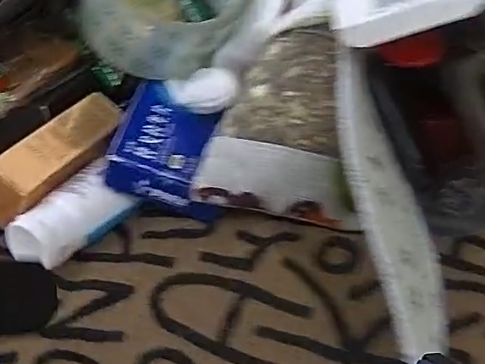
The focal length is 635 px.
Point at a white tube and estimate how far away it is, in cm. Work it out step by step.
Position in the image: (72, 221)
Endpoints: (50, 193), (88, 245)
Apparent size = sqrt((88 - 50)^2 + (245 - 193)^2) = 64 px
True size: about 3.0 cm
Distance = focal length * true size / apparent size = 635 * 3.0 / 64 = 29.8 cm
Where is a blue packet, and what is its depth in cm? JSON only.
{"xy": [158, 149], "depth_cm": 30.7}
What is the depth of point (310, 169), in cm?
28.0
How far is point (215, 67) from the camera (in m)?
0.34
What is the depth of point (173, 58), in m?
0.33
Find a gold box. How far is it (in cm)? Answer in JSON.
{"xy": [51, 157], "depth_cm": 29.2}
